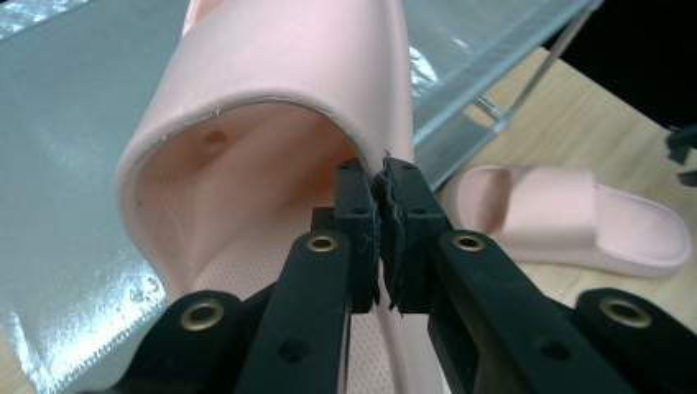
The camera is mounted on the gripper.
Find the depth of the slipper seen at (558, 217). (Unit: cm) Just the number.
32.6
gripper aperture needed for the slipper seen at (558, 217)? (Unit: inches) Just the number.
3.8
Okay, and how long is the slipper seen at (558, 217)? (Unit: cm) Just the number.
25.8
